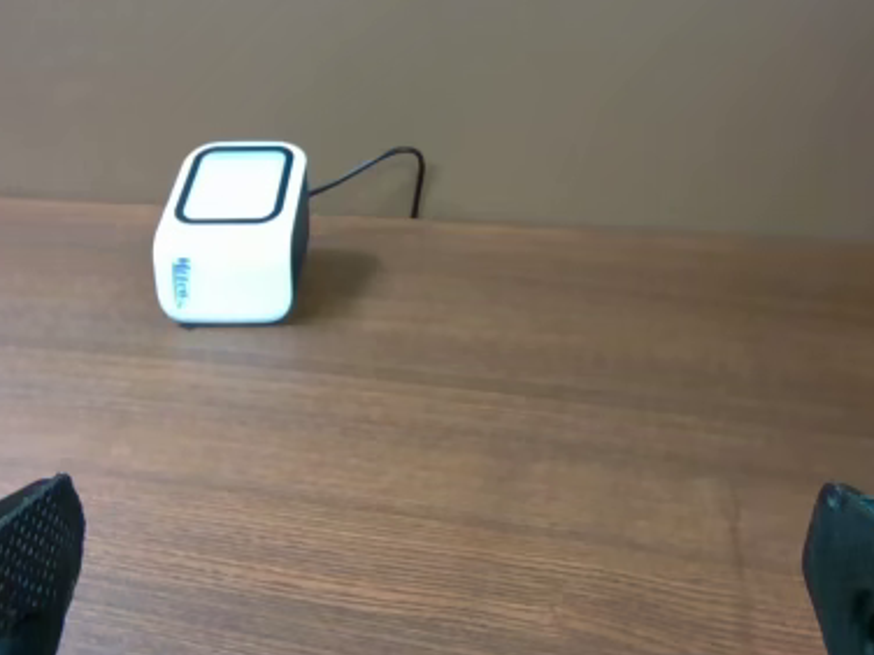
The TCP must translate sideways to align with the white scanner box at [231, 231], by 13.8 cm to the left.
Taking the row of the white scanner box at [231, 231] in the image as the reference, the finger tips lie below it.
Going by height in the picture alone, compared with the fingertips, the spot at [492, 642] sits lower.
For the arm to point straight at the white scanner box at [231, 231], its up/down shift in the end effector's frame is 12.2 cm down.
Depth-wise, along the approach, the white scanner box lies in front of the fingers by 36.8 cm.
